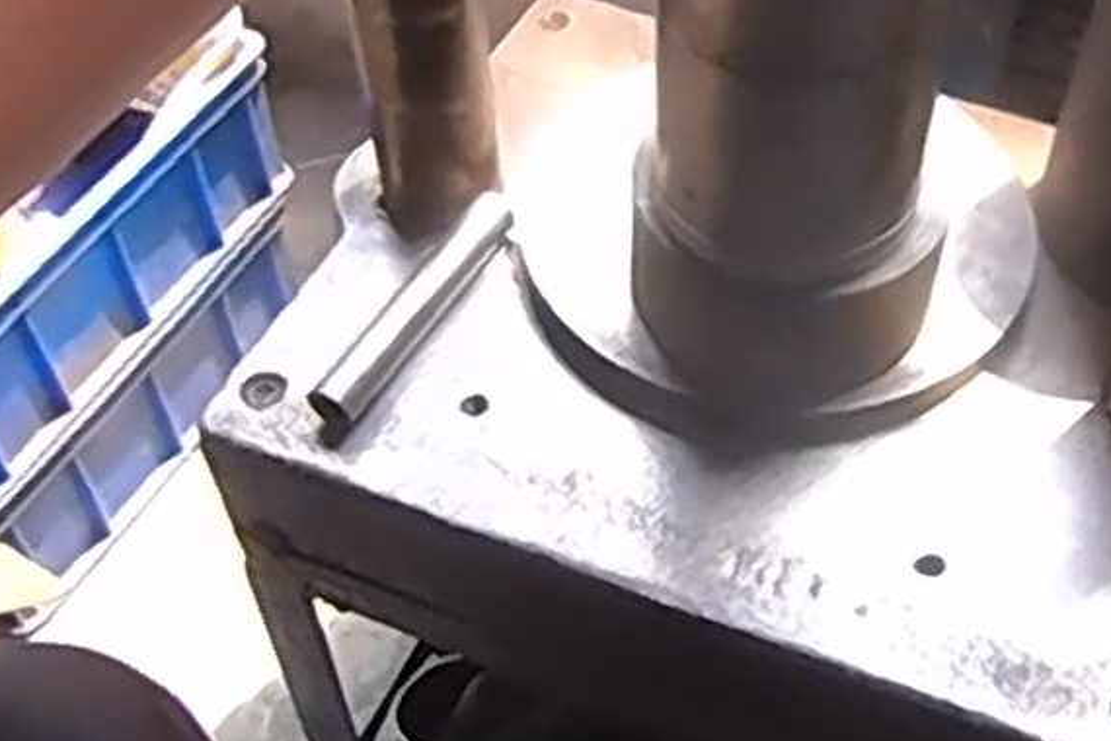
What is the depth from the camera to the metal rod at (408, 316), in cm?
68.4
